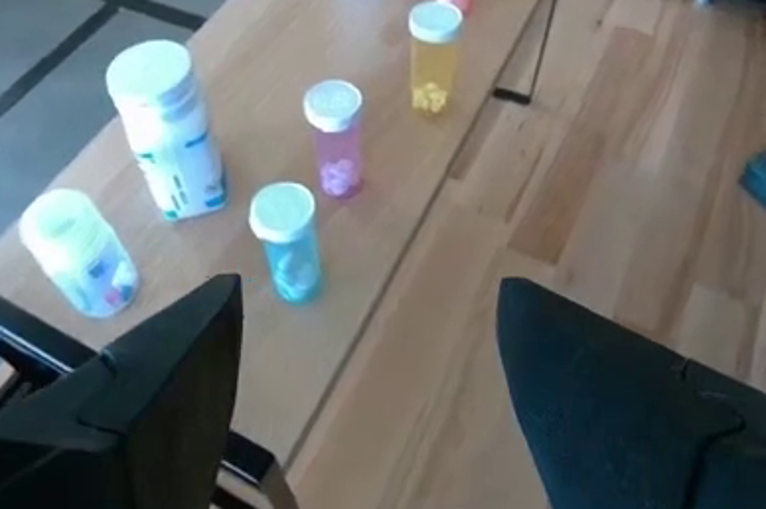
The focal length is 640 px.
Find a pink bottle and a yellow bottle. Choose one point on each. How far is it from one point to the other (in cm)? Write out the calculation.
Pink bottle: at (330, 101), depth ≈ 29.7 cm
Yellow bottle: at (435, 20), depth ≈ 32.6 cm
Difference across the image ≈ 7.0 cm
Depth difference = 32.6 - 29.7 = 2.9 cm
Total distance = sqrt(difference across the image^2 + depth difference^2) = sqrt(7.0^2 + 2.9^2) = 7.6 cm
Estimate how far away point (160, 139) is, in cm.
29.1
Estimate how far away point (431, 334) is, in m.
0.446
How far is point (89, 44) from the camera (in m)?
2.046
